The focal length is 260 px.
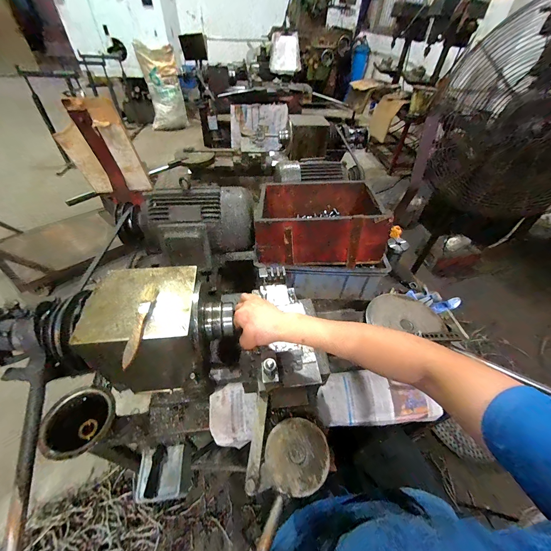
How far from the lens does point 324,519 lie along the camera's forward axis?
47.9cm

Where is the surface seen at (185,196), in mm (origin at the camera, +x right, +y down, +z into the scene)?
(-244, -213, 693)

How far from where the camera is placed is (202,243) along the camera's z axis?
26.13 inches

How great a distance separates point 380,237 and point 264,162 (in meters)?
0.758

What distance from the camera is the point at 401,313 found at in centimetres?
62.7

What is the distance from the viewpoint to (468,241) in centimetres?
200.2

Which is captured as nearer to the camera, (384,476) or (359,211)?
(384,476)

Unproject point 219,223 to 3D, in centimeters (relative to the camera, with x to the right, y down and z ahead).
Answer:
(-15.3, -14.2, 70.0)

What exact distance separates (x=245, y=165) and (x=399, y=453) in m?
1.172

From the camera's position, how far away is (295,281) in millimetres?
789

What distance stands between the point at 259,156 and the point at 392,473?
119.0cm

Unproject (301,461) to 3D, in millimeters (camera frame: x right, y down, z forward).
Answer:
(39, 286, 395)

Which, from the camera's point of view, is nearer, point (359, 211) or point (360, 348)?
point (360, 348)

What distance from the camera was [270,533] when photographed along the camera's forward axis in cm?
34.8

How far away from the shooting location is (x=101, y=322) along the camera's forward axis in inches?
15.77

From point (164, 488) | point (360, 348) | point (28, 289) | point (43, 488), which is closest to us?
point (360, 348)

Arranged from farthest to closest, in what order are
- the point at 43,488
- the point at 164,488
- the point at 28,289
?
the point at 28,289
the point at 43,488
the point at 164,488

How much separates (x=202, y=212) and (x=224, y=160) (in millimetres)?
718

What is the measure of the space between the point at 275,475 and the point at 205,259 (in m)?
0.490

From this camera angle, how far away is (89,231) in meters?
2.035

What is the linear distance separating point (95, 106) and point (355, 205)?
787 millimetres

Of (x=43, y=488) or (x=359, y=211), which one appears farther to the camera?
(x=43, y=488)

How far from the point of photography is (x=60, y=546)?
82.2 centimetres
